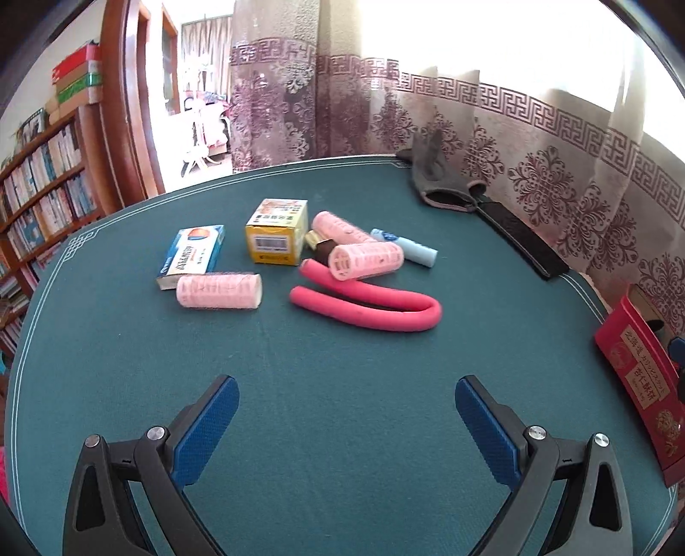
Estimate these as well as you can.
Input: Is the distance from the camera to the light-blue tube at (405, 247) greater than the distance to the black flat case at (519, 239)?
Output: no
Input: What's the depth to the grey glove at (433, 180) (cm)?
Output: 36.1 cm
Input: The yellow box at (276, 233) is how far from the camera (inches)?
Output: 8.4 in
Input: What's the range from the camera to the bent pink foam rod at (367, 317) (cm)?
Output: 19.4 cm
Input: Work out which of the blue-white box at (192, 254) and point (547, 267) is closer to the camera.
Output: the blue-white box at (192, 254)
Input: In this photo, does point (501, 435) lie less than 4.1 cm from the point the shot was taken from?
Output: no
